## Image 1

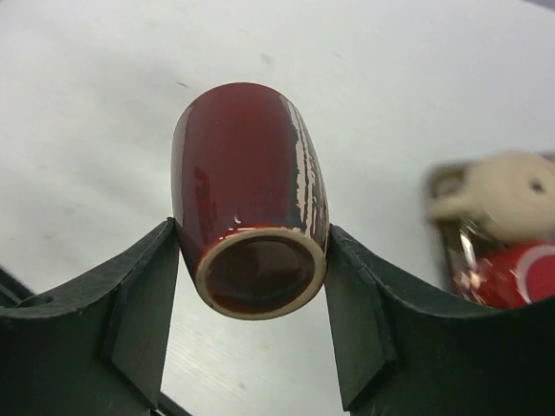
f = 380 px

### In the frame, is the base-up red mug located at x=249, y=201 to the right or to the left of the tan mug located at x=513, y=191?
left

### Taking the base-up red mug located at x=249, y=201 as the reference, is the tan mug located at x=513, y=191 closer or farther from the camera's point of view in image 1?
farther

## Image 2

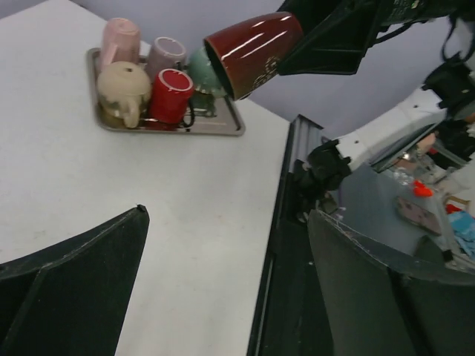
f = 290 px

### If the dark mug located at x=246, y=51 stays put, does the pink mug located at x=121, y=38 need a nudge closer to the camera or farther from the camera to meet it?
closer

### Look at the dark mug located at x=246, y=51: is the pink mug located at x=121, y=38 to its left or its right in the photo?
left

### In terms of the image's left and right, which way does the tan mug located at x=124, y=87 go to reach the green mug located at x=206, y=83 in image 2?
right

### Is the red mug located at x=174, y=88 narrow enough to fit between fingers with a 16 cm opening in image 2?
yes

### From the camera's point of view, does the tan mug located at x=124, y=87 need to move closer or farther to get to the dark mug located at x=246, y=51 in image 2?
closer

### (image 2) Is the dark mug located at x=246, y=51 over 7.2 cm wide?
no

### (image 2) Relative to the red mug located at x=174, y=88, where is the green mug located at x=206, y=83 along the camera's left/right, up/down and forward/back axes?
right: 5 cm; up: 6 cm; forward: 15 cm

